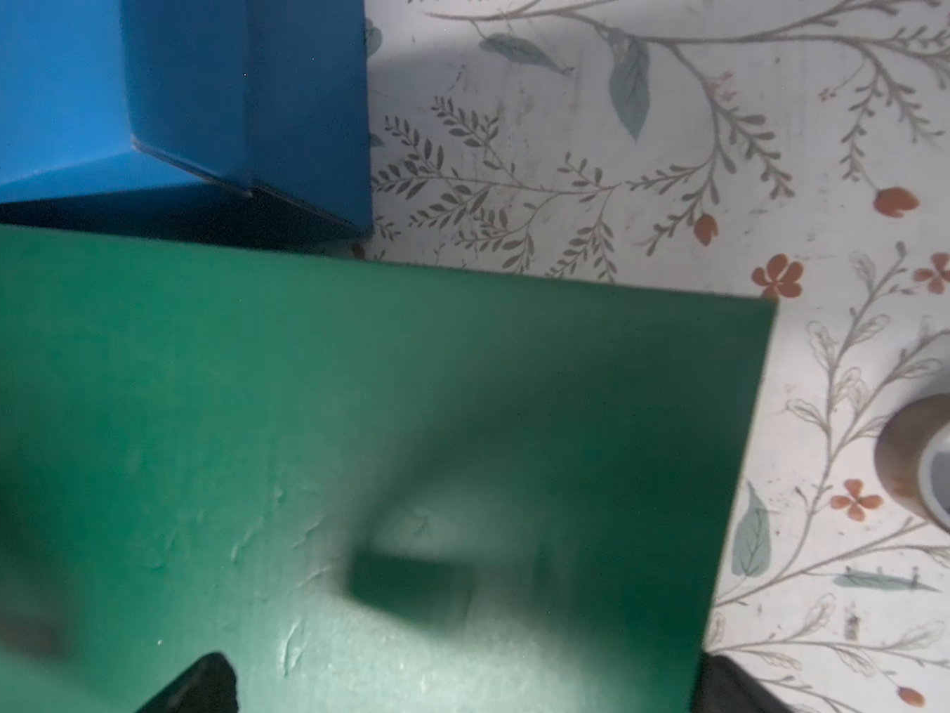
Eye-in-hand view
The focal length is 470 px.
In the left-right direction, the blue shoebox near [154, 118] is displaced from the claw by 3 in left.
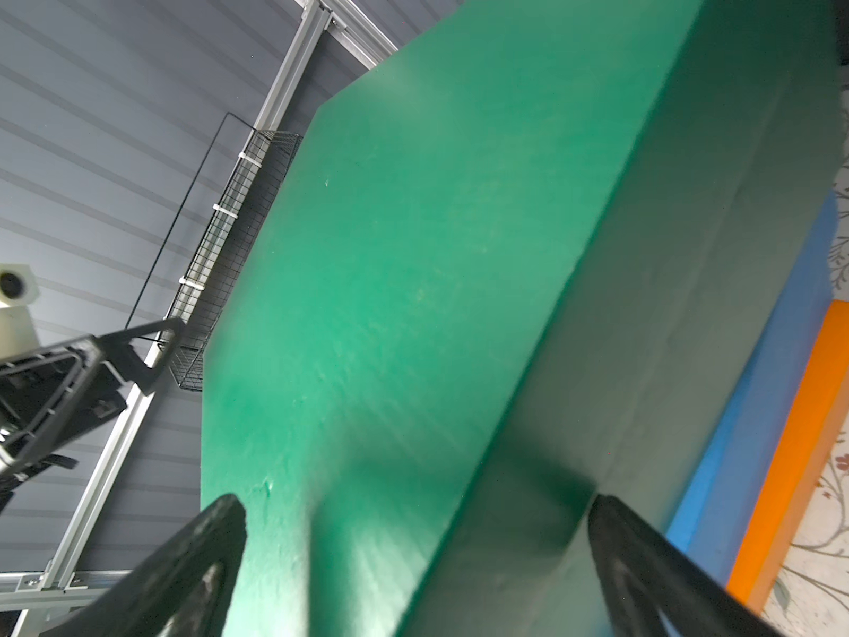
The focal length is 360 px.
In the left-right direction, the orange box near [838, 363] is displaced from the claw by 9 in right.
